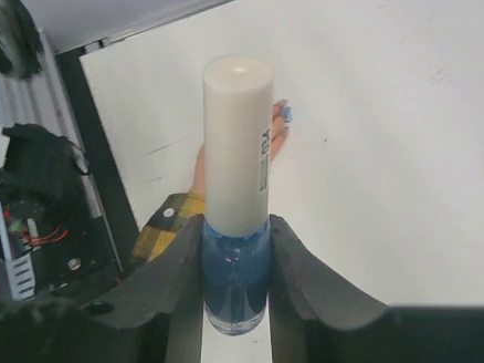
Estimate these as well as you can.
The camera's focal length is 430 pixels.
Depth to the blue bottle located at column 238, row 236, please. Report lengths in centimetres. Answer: 11.2 cm.
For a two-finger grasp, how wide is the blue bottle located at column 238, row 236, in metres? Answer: 0.016 m.
